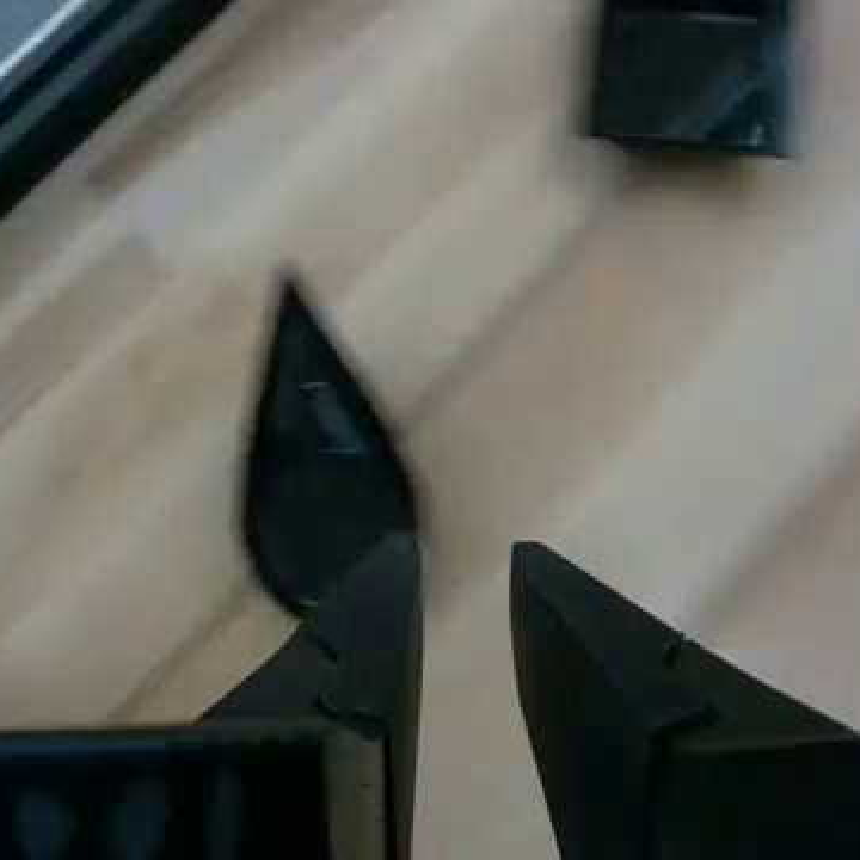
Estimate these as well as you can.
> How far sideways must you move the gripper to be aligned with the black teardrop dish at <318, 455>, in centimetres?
3.2 cm left
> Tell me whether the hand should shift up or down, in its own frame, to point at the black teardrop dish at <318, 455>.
down
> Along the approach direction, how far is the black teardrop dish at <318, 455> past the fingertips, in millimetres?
97 mm
